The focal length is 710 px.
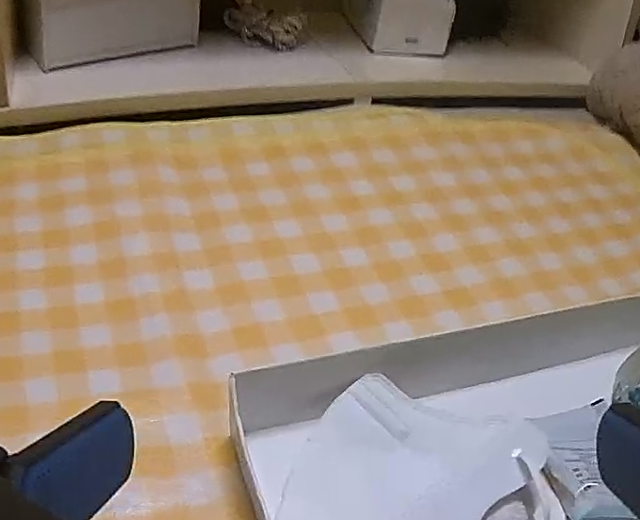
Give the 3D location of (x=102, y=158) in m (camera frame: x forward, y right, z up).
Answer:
(0.568, -0.184, 0.084)

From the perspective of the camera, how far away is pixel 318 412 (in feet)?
1.34

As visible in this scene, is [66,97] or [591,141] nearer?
[66,97]

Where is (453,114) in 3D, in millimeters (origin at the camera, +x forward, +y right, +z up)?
(711, 138, 150)

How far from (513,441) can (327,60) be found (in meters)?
0.50

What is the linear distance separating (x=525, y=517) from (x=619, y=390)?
5.16 inches

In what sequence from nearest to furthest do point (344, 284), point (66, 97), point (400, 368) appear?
point (400, 368) < point (344, 284) < point (66, 97)

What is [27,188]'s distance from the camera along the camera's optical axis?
1.734 feet

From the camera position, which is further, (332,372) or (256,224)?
(256,224)

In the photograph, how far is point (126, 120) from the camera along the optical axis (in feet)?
2.10

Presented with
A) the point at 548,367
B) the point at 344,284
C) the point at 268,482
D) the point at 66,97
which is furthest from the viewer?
the point at 66,97

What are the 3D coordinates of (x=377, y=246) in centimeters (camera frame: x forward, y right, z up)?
(53.9, 4.4, 1.0)

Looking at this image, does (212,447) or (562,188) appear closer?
(212,447)

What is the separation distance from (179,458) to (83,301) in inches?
5.34

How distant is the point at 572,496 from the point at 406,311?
178 mm

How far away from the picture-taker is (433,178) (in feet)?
2.02

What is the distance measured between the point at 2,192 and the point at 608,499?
1.582ft

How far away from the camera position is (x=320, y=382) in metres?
0.40

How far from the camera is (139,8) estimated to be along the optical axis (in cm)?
66.5

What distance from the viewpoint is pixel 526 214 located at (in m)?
0.60

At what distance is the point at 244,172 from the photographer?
586 mm

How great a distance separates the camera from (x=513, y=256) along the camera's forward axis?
550mm

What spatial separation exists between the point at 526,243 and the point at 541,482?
0.24 metres
